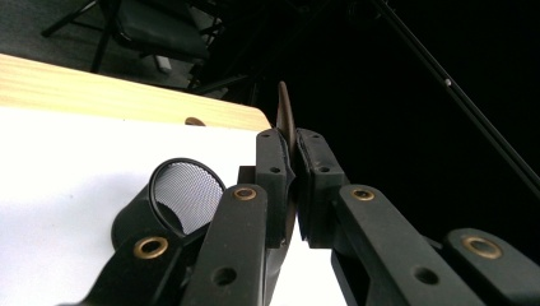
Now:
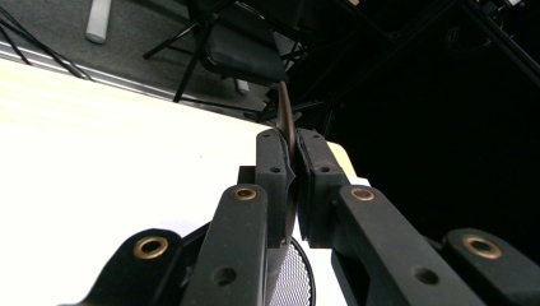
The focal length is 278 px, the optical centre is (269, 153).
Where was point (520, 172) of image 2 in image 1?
[406, 123]
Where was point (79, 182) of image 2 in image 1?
[3, 145]
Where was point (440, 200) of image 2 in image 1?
[352, 154]
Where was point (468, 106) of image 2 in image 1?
[367, 71]
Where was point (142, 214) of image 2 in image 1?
[74, 170]
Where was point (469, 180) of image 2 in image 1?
[372, 134]
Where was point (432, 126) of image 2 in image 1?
[342, 91]
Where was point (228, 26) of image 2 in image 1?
out of view
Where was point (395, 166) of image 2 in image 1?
[315, 129]
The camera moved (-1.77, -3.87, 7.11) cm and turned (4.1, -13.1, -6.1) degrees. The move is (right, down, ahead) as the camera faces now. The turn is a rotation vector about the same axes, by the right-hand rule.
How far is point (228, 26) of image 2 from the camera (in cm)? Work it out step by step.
Match in image 1: out of view, so can't triangulate
Depth by eye ≈ 104.2 cm
